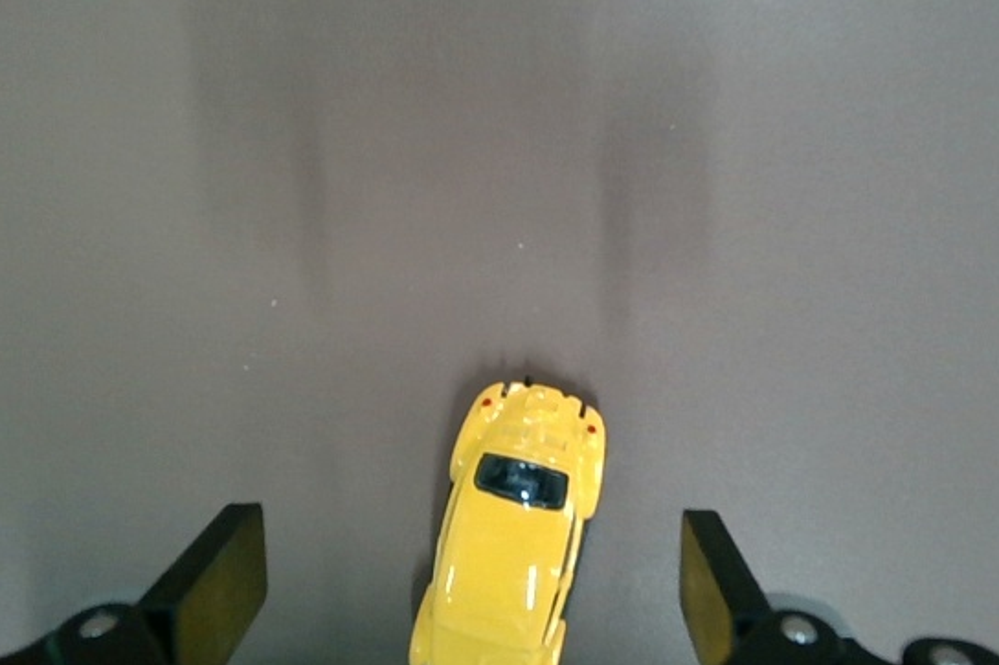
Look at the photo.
**Question:** Sideways, where's the car @ [507, 544] compared to the fingertips?
**Answer:** right by 0.6 centimeters

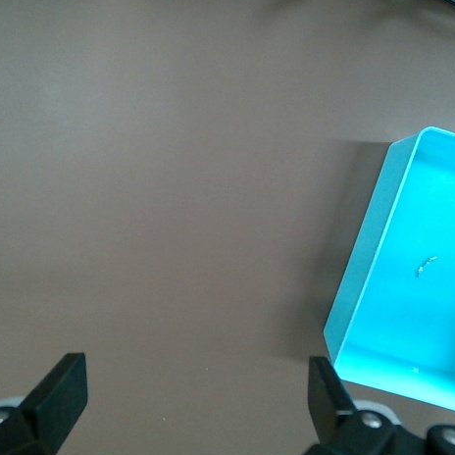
**Question:** Sideways, where's the turquoise bin @ [371, 254] compared to the fingertips?
Options: left by 19.6 centimeters | right by 19.6 centimeters
**Answer:** right by 19.6 centimeters

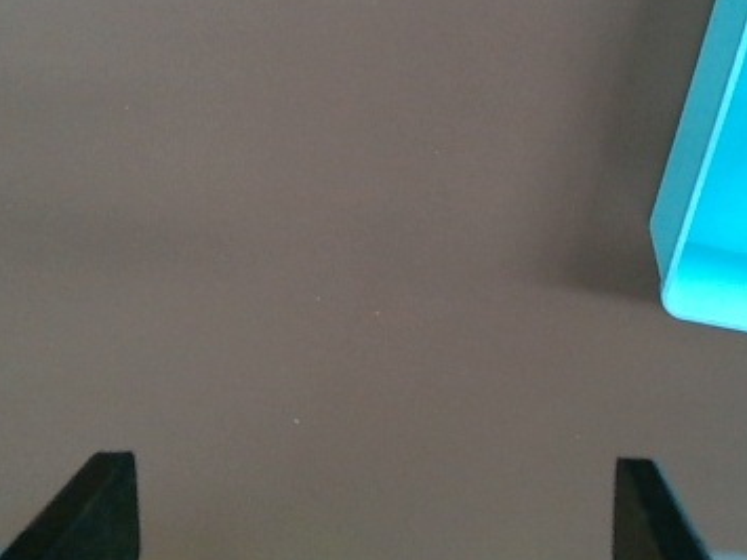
**Question:** Sideways, where's the bin @ [710, 146] compared to the fingertips?
Options: right by 15.6 centimeters | left by 15.6 centimeters
**Answer:** right by 15.6 centimeters

